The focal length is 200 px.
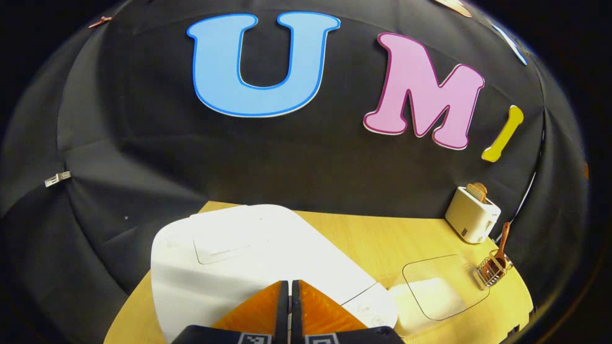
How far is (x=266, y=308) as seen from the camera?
0.086m

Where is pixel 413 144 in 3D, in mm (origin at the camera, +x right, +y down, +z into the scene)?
(282, -88, 465)

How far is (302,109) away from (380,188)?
1.107 feet

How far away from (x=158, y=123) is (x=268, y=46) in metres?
0.344

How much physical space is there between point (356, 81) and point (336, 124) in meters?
0.123

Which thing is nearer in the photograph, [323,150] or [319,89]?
[319,89]

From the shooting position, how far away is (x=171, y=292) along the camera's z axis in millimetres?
114

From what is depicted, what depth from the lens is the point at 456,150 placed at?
0.465 metres

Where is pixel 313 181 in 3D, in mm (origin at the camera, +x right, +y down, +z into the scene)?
(21, 28, 532)

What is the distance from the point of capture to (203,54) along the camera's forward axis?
0.319 meters

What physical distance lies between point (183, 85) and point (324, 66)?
0.318 m

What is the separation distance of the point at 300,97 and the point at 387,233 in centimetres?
50.2

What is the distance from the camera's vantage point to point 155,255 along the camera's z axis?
0.483 ft

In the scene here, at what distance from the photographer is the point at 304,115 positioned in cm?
42.1

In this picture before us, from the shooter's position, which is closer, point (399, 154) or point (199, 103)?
point (199, 103)

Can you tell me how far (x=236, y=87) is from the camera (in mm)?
368

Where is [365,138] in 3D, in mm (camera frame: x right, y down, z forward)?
(143, -95, 456)

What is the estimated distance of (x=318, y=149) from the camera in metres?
0.473

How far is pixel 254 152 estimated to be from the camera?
474mm

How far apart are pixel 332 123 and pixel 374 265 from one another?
1.340 feet

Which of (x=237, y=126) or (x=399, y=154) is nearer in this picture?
(x=237, y=126)
